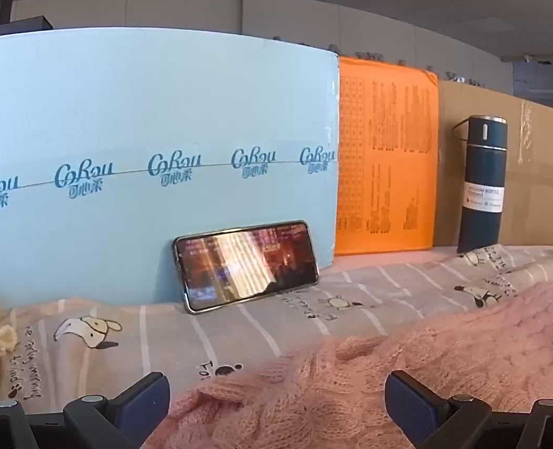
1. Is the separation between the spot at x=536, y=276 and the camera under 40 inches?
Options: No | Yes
Yes
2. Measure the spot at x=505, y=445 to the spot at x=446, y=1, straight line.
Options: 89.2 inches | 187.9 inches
187.9 inches
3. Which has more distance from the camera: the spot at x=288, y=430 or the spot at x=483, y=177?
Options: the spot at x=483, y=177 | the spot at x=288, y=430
the spot at x=483, y=177
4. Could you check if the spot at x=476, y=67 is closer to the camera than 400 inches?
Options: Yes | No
Yes
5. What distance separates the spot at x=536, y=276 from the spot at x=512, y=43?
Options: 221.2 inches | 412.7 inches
221.2 inches
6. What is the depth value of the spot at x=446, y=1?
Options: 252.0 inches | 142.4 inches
142.4 inches
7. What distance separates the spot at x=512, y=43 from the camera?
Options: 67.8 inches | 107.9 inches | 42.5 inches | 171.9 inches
171.9 inches
